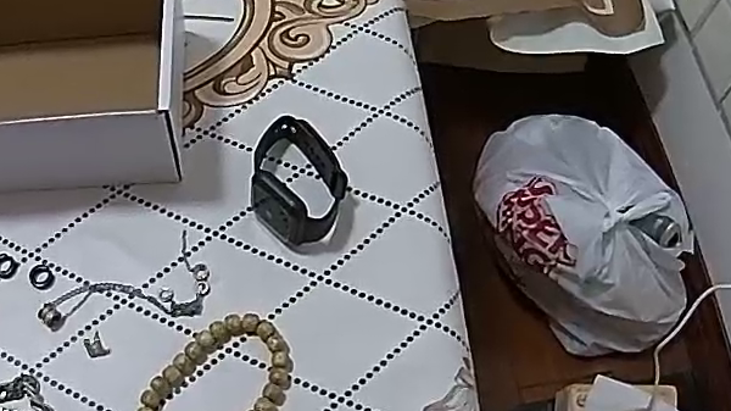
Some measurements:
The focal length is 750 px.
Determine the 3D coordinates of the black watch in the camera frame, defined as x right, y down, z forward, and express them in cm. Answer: (-2.4, -0.1, 39.2)
